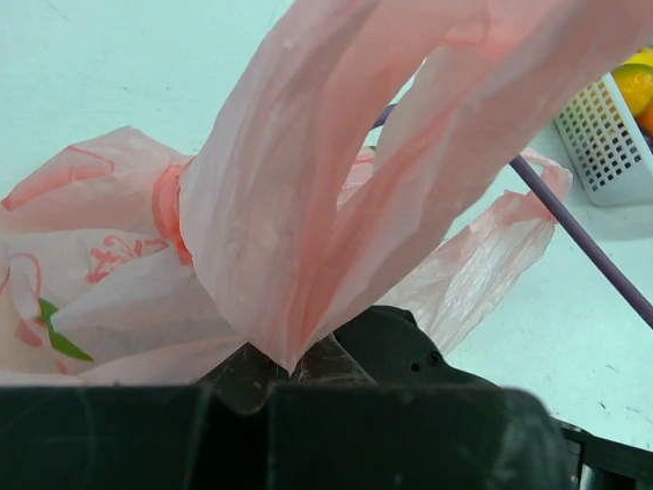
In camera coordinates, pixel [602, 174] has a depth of 21.0 in.
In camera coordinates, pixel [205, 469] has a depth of 1.5 in.
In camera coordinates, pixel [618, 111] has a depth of 19.2 in.
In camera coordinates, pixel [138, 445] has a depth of 1.3 in.
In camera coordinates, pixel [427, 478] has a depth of 1.2 in.
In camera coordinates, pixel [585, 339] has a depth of 19.1 in.
